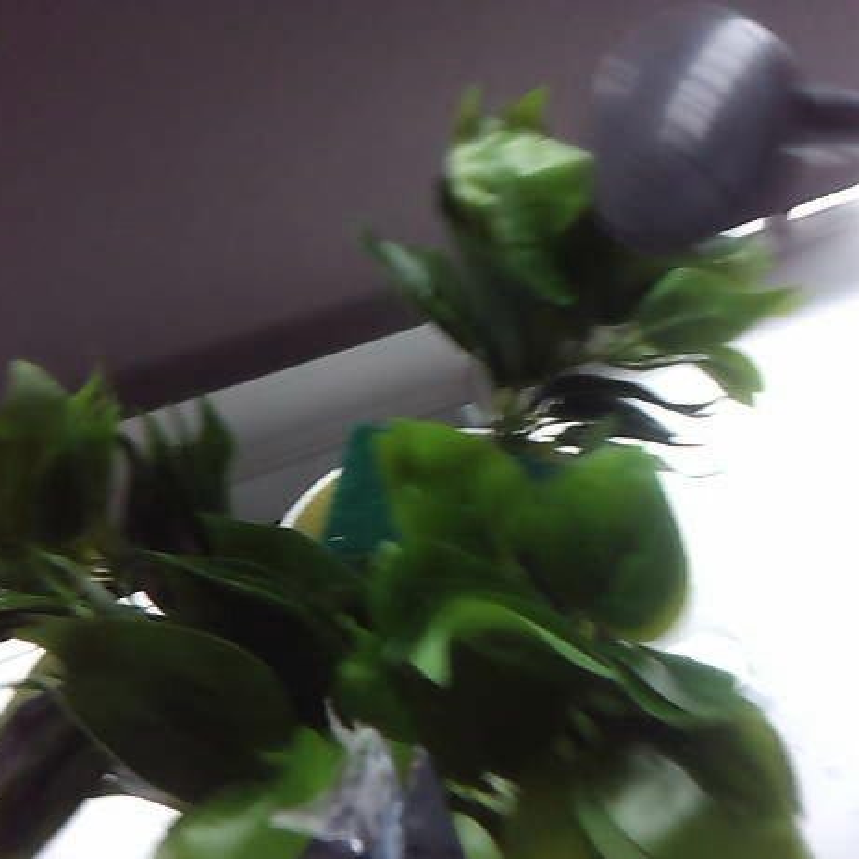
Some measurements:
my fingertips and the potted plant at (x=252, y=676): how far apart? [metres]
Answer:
It measures 0.128 m.
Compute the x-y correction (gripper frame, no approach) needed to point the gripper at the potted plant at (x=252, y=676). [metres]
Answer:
Move 0.048 m to the left and 0.075 m down.
